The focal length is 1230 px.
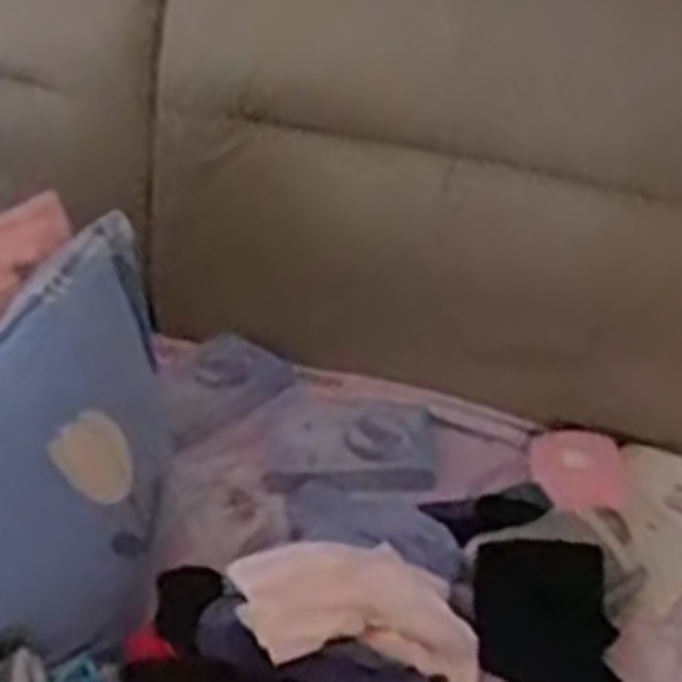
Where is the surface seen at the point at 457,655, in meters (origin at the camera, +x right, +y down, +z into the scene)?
(0.117, 0.312, 1.251)

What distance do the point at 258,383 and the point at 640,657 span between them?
0.72 metres

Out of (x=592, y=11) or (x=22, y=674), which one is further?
(x=592, y=11)

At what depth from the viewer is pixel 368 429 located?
1.61m

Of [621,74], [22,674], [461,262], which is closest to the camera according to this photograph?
[22,674]

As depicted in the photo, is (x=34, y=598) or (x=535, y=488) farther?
(x=535, y=488)

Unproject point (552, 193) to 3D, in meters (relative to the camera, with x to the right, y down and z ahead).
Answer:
(0.317, -0.222, 1.828)

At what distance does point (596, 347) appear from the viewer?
6.173ft

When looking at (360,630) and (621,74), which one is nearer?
(360,630)

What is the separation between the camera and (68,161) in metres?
2.03

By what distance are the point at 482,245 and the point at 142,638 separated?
2.982ft

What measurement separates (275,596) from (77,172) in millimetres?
1029

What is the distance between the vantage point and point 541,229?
1.86 metres

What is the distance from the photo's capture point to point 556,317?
6.283 feet

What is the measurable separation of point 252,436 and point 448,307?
1.948 feet

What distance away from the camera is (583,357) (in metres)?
1.91

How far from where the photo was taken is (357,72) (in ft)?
6.35

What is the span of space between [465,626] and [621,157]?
0.74 metres

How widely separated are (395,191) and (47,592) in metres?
1.01

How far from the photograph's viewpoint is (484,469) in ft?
5.35

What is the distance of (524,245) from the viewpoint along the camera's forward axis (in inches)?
74.83

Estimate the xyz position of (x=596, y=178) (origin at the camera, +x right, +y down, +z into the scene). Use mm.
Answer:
(369, -234, 1749)

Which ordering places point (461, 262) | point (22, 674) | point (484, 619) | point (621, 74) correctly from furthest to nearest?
point (461, 262) → point (621, 74) → point (484, 619) → point (22, 674)
